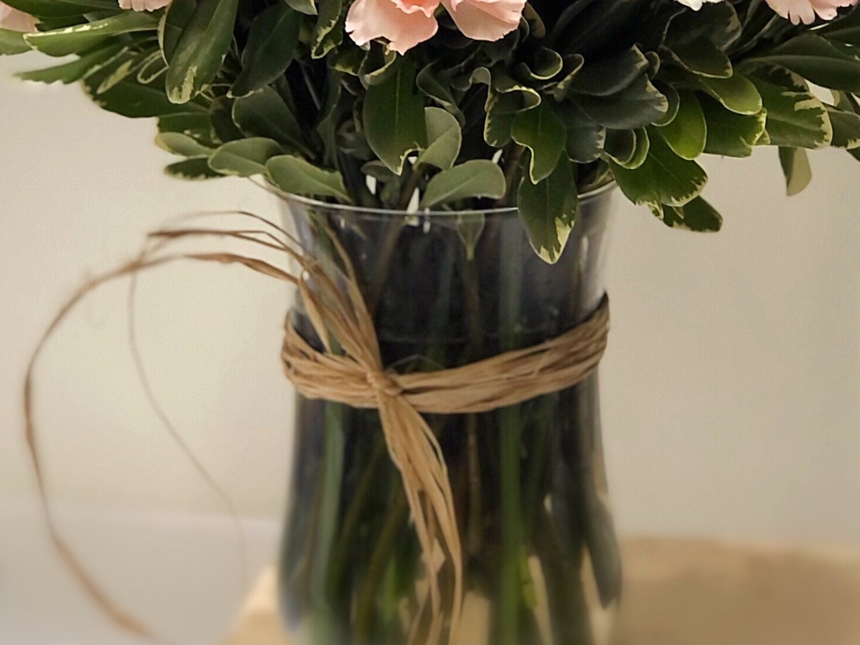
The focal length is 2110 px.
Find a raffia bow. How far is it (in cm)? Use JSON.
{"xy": [400, 431], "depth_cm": 78.8}
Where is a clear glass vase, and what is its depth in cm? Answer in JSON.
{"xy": [489, 475], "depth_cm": 80.5}
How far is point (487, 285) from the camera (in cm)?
78.7
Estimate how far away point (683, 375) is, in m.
1.084
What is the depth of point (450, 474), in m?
0.804
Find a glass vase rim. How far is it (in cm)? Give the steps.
Position in the image: (419, 210)
Edges: (281, 202), (612, 190)
Apparent span = sqrt((612 - 281)^2 + (202 - 190)^2) = 331 px
True span: about 12.2 cm
Depth = focal length * true span / apparent span = 2110 * 12.2 / 331 = 77.8 cm
